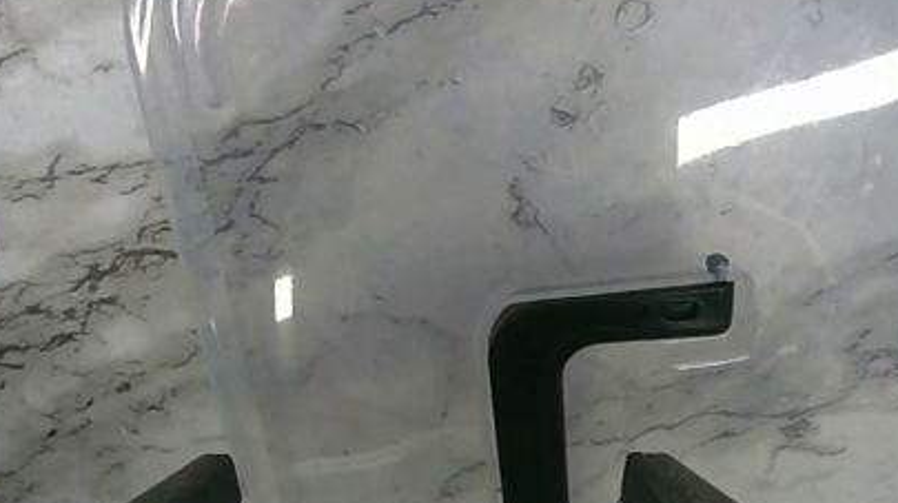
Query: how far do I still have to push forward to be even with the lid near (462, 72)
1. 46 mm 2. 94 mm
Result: 1.
